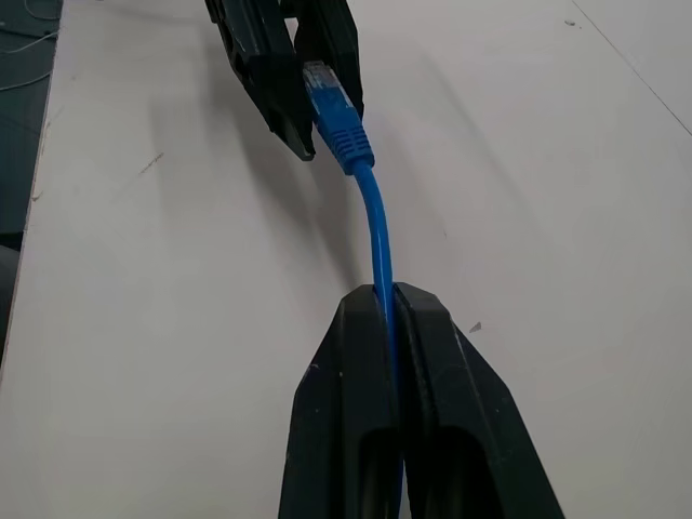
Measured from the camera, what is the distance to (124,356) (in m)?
0.15

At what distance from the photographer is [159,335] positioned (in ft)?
0.50

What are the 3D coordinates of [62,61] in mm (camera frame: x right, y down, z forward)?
(-140, -100, 211)

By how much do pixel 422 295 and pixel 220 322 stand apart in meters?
0.10

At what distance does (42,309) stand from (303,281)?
0.09 meters

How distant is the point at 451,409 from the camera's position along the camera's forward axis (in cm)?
6.1

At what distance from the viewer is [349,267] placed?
18.3cm

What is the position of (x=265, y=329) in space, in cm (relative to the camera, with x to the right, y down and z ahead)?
(-2.9, 2.6, 16.2)

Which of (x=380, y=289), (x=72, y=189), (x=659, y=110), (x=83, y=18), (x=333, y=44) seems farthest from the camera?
(x=659, y=110)

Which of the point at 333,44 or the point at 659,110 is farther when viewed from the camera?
the point at 659,110

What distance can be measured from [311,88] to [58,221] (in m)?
0.12

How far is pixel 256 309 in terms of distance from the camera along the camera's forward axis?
165 mm

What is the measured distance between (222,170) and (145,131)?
42 millimetres

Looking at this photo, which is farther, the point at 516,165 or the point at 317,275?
the point at 516,165

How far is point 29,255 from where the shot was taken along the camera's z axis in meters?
0.16

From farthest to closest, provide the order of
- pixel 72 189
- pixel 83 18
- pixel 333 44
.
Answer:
pixel 83 18 → pixel 72 189 → pixel 333 44

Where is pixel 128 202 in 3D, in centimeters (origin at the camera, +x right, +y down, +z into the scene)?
(-9.0, -2.4, 17.8)

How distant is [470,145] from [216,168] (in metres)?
0.14

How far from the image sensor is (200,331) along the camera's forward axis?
156mm

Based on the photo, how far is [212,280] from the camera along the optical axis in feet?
0.55

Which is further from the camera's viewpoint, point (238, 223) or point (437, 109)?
point (437, 109)

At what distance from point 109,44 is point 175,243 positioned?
13.1 cm

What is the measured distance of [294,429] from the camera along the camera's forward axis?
0.06 m
